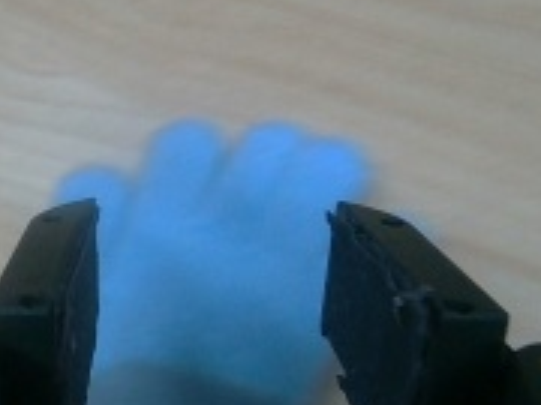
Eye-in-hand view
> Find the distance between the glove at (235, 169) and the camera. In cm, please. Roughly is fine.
17 cm
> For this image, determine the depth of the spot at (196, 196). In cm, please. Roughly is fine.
16 cm
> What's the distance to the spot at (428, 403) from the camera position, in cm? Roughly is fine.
8 cm
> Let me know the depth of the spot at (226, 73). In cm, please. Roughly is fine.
19 cm
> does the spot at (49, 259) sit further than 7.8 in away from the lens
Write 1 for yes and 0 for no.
0
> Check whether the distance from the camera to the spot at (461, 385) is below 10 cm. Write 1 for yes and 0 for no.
1
